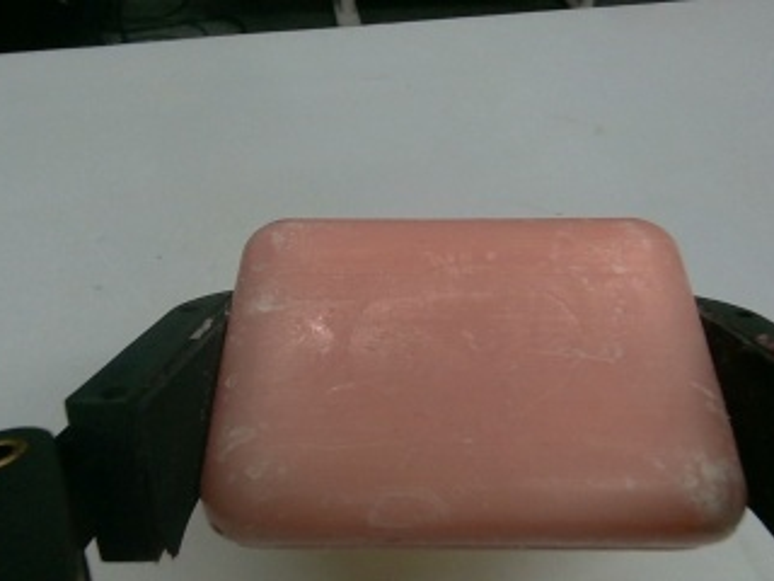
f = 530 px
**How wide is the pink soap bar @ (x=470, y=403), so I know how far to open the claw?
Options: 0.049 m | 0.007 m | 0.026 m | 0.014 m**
0.049 m

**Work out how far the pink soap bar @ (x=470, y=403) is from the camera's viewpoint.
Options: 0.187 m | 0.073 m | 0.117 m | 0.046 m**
0.073 m

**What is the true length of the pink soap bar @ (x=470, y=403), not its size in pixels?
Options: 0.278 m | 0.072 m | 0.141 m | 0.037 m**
0.072 m

